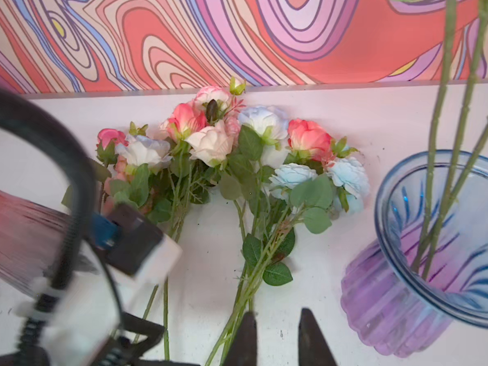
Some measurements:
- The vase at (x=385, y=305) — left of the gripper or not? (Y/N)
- N.
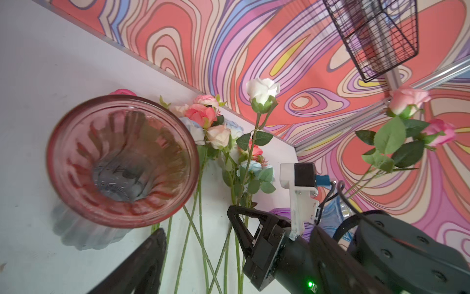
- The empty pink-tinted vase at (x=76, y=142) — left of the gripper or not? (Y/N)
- Y.
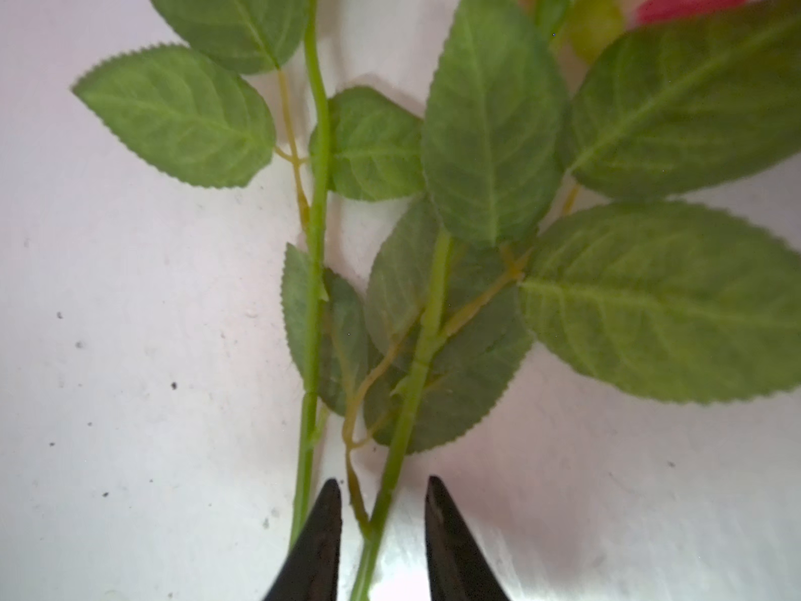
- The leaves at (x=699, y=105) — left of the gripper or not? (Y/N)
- N.
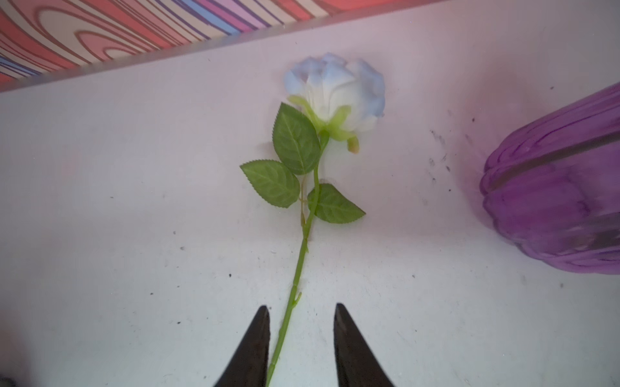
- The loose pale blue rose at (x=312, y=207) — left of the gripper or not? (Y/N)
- N.
